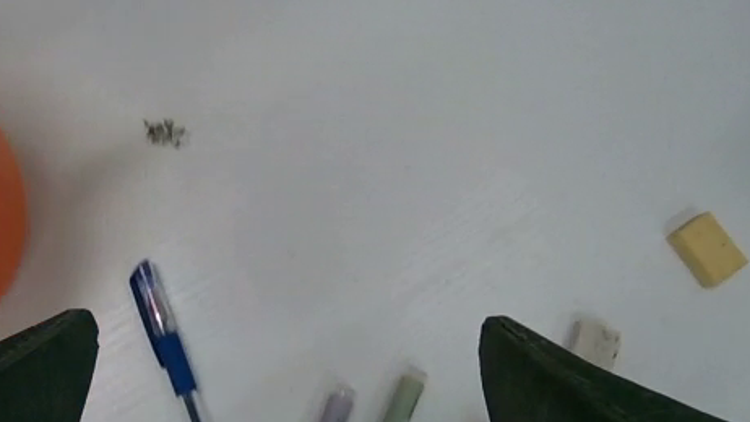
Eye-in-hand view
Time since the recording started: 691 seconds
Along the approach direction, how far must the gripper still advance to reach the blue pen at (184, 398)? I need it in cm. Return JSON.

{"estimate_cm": 5.2}

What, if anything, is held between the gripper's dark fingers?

The gripper isn't holding anything.

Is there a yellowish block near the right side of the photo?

Yes, a yellowish block is near the right side.

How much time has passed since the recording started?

691 seconds

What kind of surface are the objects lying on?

A plain, whitish flat surface

